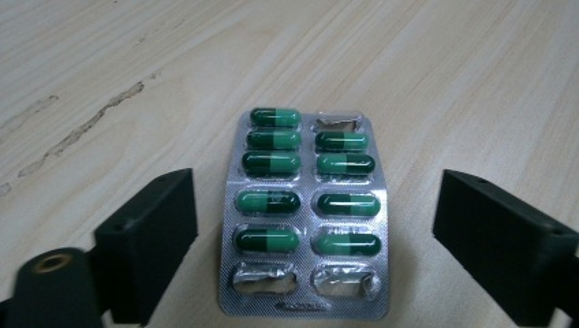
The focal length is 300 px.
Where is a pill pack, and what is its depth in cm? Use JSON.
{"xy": [305, 246], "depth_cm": 10.1}
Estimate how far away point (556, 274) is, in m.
0.054
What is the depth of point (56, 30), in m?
0.149
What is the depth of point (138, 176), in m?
0.119
